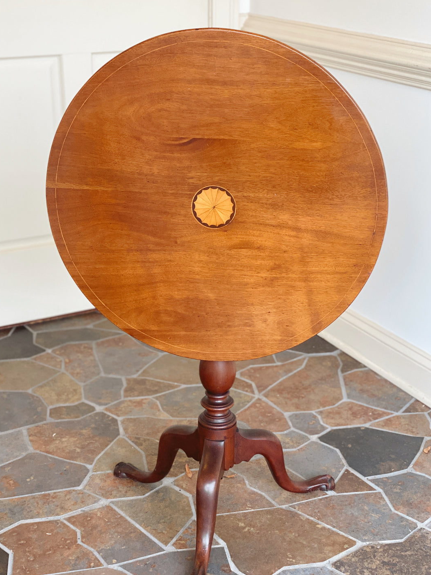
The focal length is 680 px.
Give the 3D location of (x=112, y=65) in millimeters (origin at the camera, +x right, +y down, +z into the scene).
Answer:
(-199, -428, 1318)

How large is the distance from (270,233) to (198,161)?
0.65ft

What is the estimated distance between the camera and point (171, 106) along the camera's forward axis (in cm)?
131

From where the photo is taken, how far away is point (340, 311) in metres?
1.37

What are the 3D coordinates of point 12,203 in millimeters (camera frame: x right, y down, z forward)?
(-768, -318, 2585)

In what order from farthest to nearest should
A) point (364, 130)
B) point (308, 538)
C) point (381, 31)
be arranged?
point (381, 31) → point (308, 538) → point (364, 130)

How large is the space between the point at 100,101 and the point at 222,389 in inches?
27.1

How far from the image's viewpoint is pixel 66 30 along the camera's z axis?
8.13ft

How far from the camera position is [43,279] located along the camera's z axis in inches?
106

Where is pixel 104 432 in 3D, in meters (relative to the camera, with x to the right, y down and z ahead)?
(-0.34, 0.44, 2.07)

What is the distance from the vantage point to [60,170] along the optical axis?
1375 millimetres

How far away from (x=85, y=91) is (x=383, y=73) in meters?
1.21

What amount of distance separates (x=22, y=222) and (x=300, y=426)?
132cm

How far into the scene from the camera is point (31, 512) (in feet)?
5.72

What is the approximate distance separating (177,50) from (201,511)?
0.99 meters

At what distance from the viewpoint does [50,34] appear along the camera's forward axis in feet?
8.06

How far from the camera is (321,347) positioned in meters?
2.59

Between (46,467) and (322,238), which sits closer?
(322,238)

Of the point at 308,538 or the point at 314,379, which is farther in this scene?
the point at 314,379

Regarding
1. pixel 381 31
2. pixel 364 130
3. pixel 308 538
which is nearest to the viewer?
pixel 364 130

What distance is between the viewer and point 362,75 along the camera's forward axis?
2301mm

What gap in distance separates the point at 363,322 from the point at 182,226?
1293mm

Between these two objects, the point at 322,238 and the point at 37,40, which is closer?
the point at 322,238
